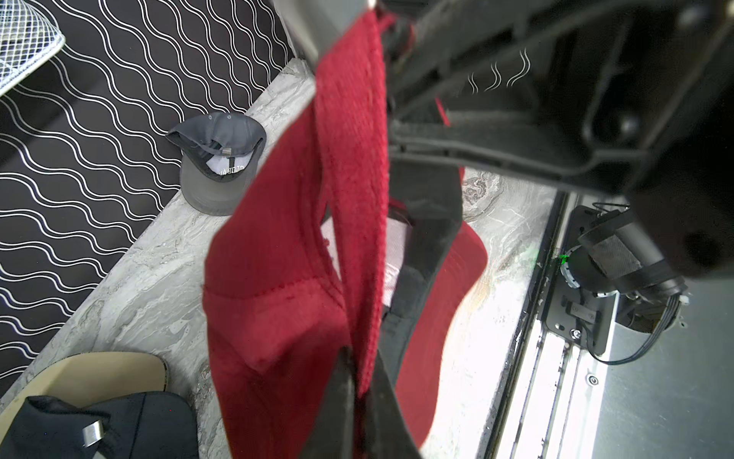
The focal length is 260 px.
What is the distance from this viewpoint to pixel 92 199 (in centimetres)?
48.2

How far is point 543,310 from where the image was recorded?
1.205 feet

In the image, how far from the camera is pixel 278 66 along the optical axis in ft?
2.354

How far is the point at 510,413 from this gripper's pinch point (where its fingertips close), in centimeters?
35.4

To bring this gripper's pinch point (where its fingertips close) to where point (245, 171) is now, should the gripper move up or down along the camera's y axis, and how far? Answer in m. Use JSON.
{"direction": "up", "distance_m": 0.142}

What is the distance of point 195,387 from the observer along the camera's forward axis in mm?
403

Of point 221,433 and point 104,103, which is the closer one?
point 221,433

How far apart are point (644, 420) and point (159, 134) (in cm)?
88.3

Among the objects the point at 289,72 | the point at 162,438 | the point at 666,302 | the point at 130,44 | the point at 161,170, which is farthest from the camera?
the point at 289,72

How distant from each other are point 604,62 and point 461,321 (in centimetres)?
38.2

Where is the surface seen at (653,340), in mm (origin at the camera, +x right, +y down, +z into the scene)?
(362, 143, 318)

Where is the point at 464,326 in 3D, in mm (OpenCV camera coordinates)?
(152, 150, 378)

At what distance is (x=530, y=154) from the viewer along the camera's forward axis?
0.231ft

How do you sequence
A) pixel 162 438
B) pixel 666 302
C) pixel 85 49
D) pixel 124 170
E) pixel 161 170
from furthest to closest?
pixel 161 170, pixel 124 170, pixel 85 49, pixel 162 438, pixel 666 302

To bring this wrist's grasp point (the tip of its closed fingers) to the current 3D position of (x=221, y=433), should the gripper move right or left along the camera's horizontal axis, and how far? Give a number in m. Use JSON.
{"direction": "left", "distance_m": 0.204}

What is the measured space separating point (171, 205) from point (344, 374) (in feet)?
2.114

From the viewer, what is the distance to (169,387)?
16.10 inches

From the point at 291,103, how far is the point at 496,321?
61.6cm

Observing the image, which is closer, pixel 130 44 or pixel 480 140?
pixel 480 140

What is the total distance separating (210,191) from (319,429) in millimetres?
573

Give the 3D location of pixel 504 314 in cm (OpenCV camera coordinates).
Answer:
(20.9, 13.3, 37.6)

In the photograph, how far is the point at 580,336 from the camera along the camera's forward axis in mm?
340

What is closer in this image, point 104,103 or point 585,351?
point 585,351

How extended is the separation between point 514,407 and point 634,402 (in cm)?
13.8

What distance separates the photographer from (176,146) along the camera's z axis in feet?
1.880

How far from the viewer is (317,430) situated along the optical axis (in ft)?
0.198

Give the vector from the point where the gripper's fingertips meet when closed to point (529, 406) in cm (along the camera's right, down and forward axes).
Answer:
(21.5, 17.7, 23.3)
